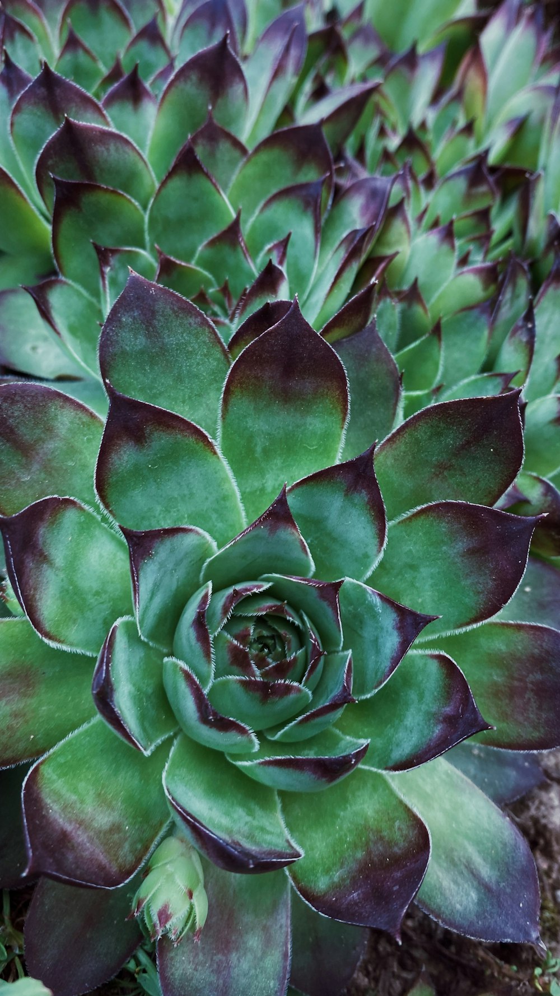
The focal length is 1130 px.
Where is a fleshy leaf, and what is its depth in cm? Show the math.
Position in the image: (282, 409)
Edge pixels: (254, 517), (296, 302)
Apparent span = √((296 − 254)² + (517 − 302)²) = 219 px
Actual span ≈ 3.4 cm
Depth = focal length × actual span ÷ apparent span = 1130 × 3.4 ÷ 219 = 17.5 cm
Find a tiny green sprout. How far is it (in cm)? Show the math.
Position in the image: (172, 892)
Edge pixels: (173, 942), (176, 837)
Apparent span = √((176 − 173)² + (942 − 837)²) = 105 px
Actual span ≈ 1.5 cm
Depth = focal length × actual span ÷ apparent span = 1130 × 1.5 ÷ 105 = 16.1 cm
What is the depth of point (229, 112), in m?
0.231
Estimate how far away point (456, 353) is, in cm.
22.9
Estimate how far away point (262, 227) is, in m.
0.222
